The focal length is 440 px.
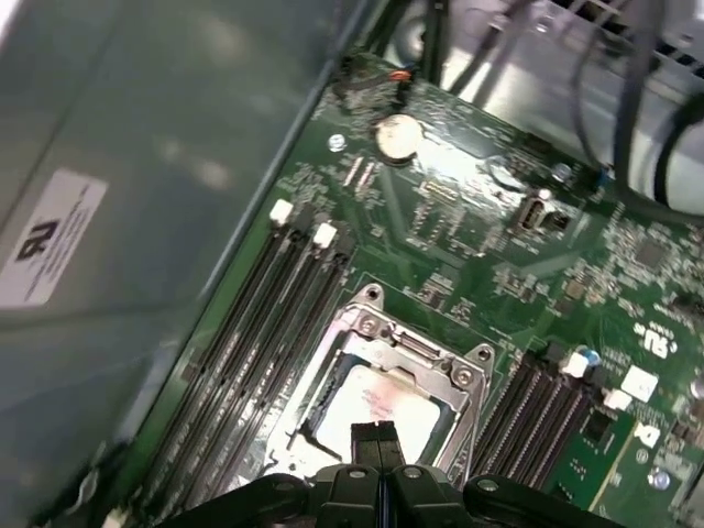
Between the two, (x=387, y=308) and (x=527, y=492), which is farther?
(x=387, y=308)

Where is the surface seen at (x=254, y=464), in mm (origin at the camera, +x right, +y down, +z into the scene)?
(-42, 87, 193)

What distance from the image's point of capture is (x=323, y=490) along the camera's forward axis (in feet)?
0.34

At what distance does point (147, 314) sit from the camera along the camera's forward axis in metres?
0.15

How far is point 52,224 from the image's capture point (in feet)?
0.28

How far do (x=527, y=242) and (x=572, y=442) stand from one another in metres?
0.09

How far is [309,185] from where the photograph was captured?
0.20m

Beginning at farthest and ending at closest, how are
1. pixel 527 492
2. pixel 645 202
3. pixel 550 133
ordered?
pixel 550 133 > pixel 645 202 > pixel 527 492

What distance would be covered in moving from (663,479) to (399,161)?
0.591 ft

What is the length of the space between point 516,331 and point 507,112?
0.10m

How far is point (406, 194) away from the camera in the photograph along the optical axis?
0.20m

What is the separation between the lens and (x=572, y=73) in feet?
0.68

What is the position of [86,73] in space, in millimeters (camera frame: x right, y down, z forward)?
(-45, -33, 74)

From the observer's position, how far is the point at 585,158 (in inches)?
7.76

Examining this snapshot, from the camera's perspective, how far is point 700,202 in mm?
204

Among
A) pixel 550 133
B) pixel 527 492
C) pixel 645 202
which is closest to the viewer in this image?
pixel 527 492

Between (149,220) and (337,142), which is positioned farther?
(337,142)

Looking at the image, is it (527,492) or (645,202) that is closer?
(527,492)

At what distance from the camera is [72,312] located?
0.11m

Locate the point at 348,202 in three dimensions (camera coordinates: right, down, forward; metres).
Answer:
(-0.001, -0.029, 0.196)

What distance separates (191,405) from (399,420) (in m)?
0.09

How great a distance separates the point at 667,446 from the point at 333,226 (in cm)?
17.5

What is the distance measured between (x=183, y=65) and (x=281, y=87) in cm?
6.4
